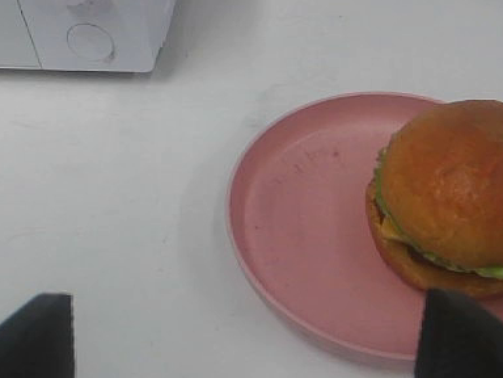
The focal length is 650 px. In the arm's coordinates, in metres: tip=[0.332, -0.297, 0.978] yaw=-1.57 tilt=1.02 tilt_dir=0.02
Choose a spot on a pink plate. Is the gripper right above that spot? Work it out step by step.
Pink plate: at (305, 222)
Where the gripper would land: below the image
Gap right in the image ≈ 0.038 m
Gap up in the image ≈ 0.191 m
Image right, in the arm's axes = (cos(yaw), sin(yaw)) = (cos(-1.57), sin(-1.57)) = (0.001, -1.000)
Image up, in the arm's axes = (-sin(yaw), cos(yaw)) = (1.000, 0.001)
Move = gap right × image right + gap up × image up = 0.038 × (0.001, -1.000) + 0.191 × (1.000, 0.001) = (0.191, -0.038) m
Goal = tip + move = (0.332, -0.297) + (0.191, -0.038) = (0.523, -0.335) m
Length of the move = √(0.191² + (-0.038)²) = 0.195 m
Lined up (within 0.02 m)? 0.195 ≥ 0.02, so no
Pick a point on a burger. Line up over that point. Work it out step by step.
Burger: at (474, 196)
Where the gripper would land: below the image
Gap right in the image ≈ 0.115 m
Gap up in the image ≈ 0.142 m
Image right, in the arm's axes = (cos(yaw), sin(yaw)) = (cos(-1.57), sin(-1.57)) = (0.001, -1.000)
Image up, in the arm's axes = (-sin(yaw), cos(yaw)) = (1.000, 0.001)
Move = gap right × image right + gap up × image up = 0.115 × (0.001, -1.000) + 0.142 × (1.000, 0.001) = (0.142, -0.115) m
Goal = tip + move = (0.332, -0.297) + (0.142, -0.115) = (0.474, -0.412) m
Length of the move = √(0.142² + (-0.115)²) = 0.183 m
Already lined up (within 0.02 m)? 0.183 ≥ 0.02, so no
